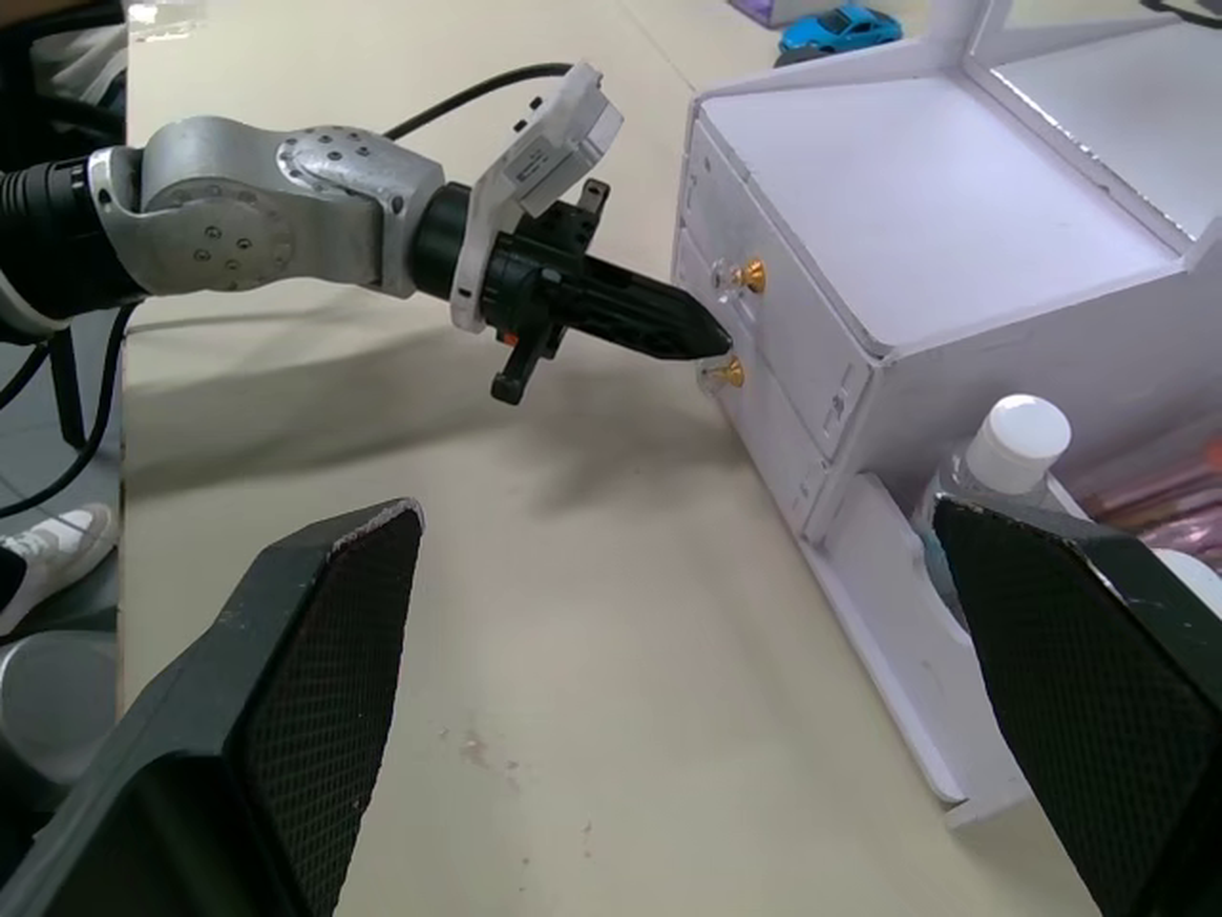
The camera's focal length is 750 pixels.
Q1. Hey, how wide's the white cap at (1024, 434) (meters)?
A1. 0.030 m

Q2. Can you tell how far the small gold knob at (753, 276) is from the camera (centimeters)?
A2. 28.3 cm

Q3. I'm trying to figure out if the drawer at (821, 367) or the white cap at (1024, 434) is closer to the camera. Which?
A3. The white cap

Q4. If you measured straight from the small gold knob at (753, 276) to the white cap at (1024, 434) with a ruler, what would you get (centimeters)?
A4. 11.3 cm

